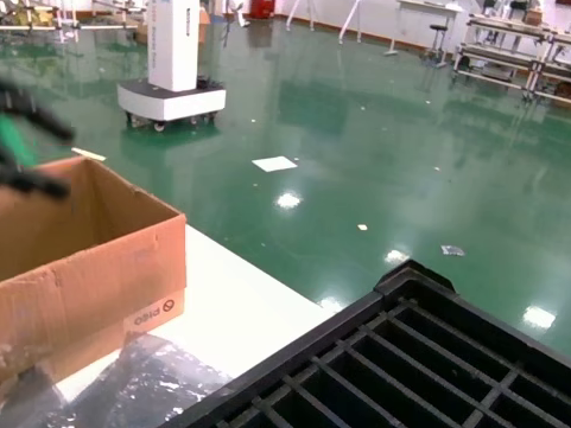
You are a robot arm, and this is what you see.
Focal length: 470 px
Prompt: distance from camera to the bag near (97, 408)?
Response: 482 mm, roughly.

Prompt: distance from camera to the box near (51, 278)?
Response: 489 mm, roughly.

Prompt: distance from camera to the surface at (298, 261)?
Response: 2104 mm, roughly.

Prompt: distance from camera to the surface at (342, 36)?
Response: 7434 mm, roughly.

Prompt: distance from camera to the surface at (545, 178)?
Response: 3414 mm, roughly.

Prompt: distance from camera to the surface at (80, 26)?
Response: 5470 mm, roughly.

